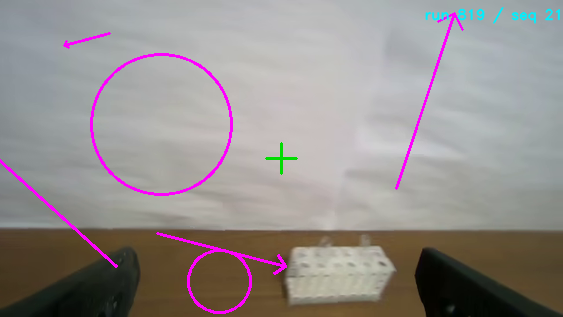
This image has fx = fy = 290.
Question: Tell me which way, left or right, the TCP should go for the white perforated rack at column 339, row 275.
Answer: Right.

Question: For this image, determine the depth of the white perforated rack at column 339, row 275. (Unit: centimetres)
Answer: Approx. 49.4 centimetres.

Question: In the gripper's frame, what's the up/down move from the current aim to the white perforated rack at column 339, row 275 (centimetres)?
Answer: Down: 32.7 centimetres.

